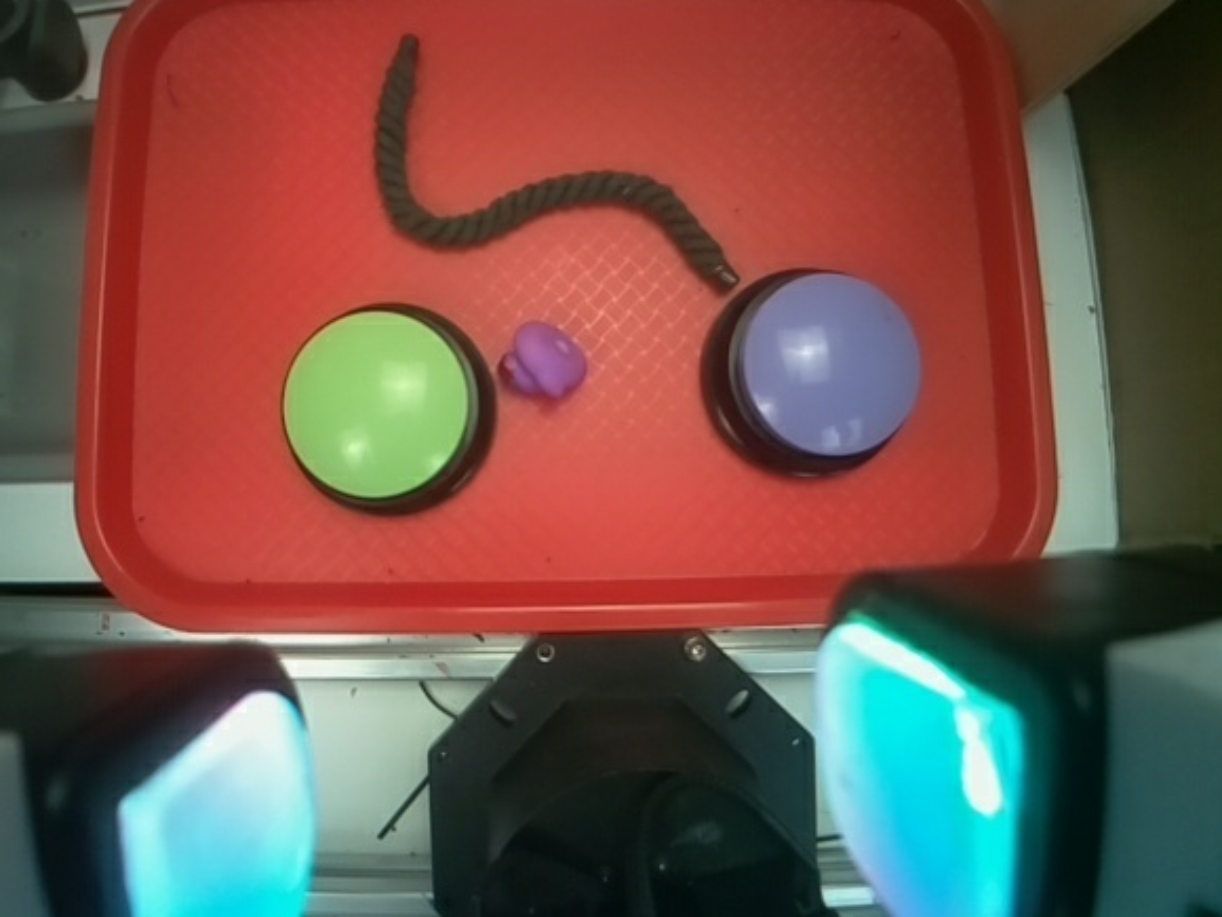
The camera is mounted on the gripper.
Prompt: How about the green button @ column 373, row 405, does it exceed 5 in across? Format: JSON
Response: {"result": false}

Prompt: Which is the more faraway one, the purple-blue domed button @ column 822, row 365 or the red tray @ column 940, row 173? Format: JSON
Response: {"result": "red tray"}

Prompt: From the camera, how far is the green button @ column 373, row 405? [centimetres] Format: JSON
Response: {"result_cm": 26.5}

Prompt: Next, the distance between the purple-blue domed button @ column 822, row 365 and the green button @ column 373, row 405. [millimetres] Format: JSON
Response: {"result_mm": 172}

